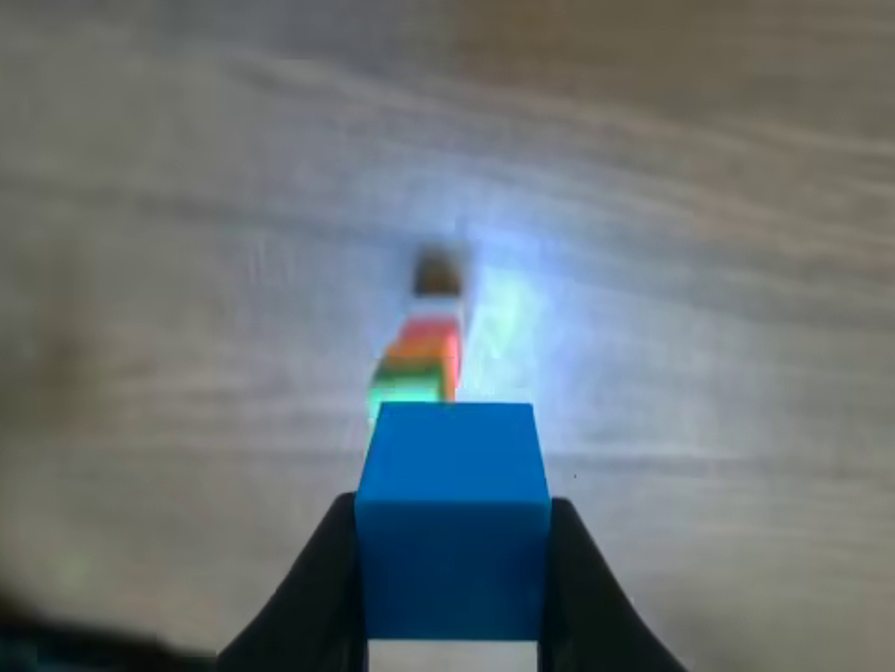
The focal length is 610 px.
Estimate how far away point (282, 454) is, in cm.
33.6
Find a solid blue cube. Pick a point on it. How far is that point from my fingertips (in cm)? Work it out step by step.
Where the fingertips would meet: at (454, 530), depth ≈ 9.9 cm
Solid blue cube: at (452, 497), depth ≈ 7.9 cm
Forward = object depth - fingertip depth = 7.9 - 9.9 = -2.0 cm
Right of the fingertips ≈ 0.0 cm
Down from the fingertips ≈ -1.0 cm
Total distance = √(forward² + right² + down²) = √((-2.0)² + 0.0² + (-1.0)²) = 2.2 cm
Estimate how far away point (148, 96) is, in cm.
28.6
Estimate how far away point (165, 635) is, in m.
0.38
